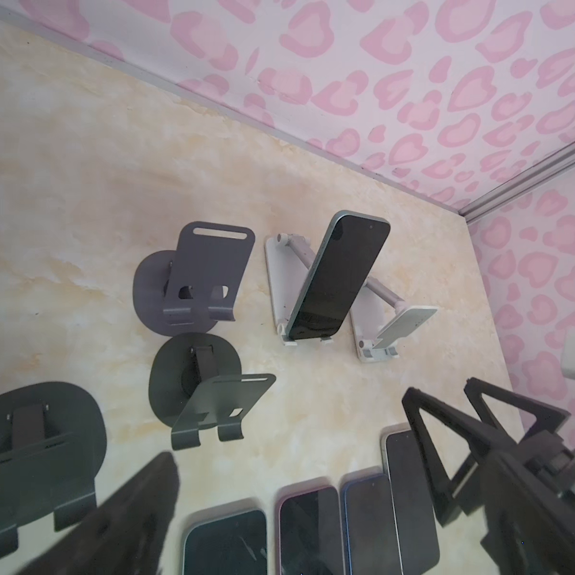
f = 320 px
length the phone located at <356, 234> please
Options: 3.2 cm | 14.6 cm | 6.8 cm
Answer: 14.6 cm
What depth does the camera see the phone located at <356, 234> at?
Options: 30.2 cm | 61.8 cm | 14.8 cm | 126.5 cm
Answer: 30.2 cm
